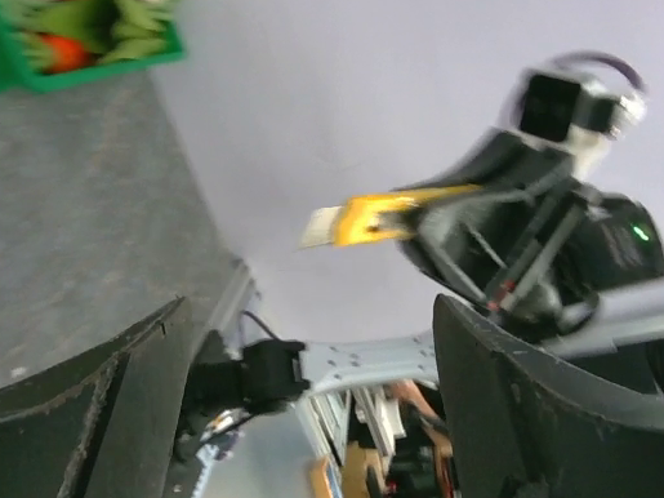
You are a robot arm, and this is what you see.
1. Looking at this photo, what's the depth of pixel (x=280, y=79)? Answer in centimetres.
78.4 centimetres
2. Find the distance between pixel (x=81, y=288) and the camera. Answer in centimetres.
49.7 centimetres
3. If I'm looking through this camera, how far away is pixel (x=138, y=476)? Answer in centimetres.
10.2 centimetres
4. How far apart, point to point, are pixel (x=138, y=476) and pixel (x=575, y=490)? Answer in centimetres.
8.1 centimetres
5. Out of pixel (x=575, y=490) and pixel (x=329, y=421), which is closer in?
pixel (x=575, y=490)
